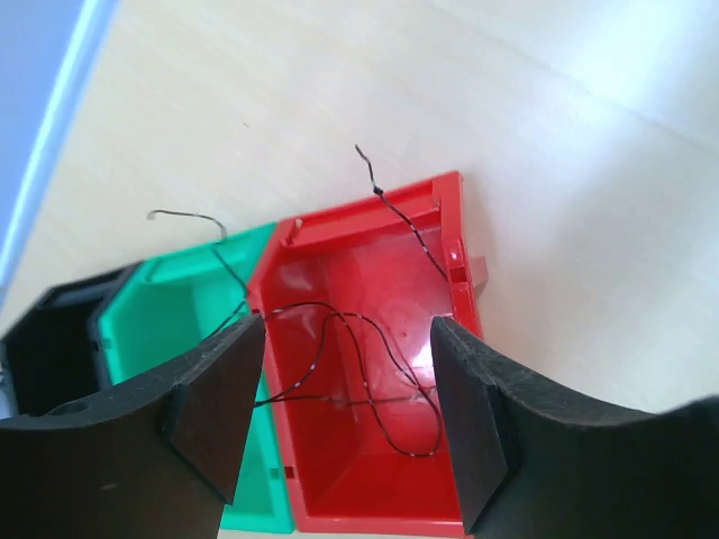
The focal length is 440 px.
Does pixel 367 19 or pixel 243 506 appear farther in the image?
pixel 367 19

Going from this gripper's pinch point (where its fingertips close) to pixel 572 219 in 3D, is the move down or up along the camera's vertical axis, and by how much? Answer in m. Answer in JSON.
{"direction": "up", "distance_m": 0.048}

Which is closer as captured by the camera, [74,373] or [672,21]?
[672,21]

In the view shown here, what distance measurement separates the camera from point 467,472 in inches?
4.12

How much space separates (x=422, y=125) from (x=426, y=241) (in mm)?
74

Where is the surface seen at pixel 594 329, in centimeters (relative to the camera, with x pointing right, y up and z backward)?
(13.2, -3.1, -24.8)

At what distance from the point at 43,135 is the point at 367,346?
380mm

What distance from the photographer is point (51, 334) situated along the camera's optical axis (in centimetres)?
36.0

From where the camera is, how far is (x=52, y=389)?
35.4 cm

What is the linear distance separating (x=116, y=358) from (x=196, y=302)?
7.9cm

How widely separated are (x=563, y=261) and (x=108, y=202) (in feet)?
1.223

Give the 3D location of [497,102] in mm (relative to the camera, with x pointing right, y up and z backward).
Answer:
(80, 103, -259)

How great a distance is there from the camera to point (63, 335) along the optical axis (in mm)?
367

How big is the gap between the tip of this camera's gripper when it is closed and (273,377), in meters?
0.107

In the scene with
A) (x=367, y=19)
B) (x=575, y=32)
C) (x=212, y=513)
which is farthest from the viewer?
(x=367, y=19)

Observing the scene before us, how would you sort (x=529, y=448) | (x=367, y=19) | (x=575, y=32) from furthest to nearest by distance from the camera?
(x=367, y=19) → (x=575, y=32) → (x=529, y=448)

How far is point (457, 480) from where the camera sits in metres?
0.115

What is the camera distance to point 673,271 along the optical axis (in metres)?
0.232

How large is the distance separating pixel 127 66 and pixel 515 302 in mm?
365

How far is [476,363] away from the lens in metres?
0.099

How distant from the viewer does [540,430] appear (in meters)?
0.061

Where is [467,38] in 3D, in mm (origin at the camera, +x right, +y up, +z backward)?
(63, 143, -263)

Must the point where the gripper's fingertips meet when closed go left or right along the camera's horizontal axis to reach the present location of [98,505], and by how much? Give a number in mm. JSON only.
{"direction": "left", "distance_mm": 32}

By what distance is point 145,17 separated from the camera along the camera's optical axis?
358 mm

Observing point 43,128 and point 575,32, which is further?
point 43,128

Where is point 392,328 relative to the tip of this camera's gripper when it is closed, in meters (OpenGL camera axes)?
(0.026, -0.019, -0.144)

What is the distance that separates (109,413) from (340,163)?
0.252 m
